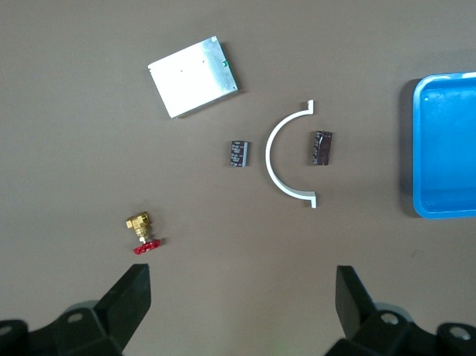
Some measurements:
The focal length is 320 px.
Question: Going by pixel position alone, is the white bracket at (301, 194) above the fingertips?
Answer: Yes.

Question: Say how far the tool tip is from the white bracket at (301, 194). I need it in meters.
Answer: 0.441 m away.

